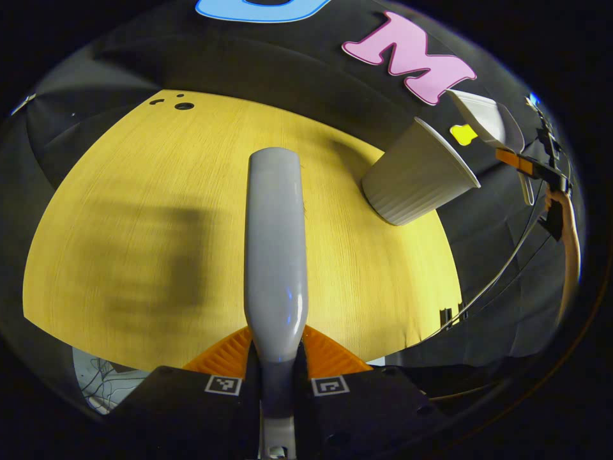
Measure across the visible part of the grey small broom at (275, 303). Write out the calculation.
Physical size ≈ 3.4 cm
Edges: (244, 303), (307, 303)
Size in the image = 307 − 244 = 63 px
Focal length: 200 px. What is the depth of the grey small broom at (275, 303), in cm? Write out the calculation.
Distance = focal length × physical size ÷ size in the image = 200 × 3.4 ÷ 63 = 10.8 cm
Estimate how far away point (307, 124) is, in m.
0.55
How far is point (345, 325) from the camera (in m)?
0.29
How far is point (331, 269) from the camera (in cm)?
33.0
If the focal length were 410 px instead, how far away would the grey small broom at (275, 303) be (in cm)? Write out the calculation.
Distance = focal length × physical size ÷ size in the image = 410 × 3.4 ÷ 63 = 22.1 cm
